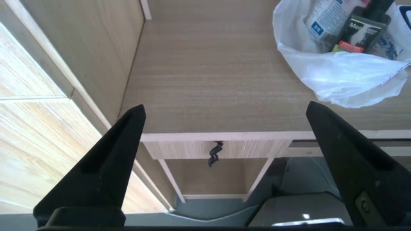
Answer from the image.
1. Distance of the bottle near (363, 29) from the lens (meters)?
0.356 m
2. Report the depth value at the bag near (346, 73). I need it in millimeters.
317 mm
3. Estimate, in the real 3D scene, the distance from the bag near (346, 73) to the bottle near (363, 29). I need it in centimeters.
10.7 cm
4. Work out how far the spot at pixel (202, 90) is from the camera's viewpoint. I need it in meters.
0.386 m
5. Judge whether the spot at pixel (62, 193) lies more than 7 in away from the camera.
No
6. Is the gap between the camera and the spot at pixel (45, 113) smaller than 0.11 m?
No
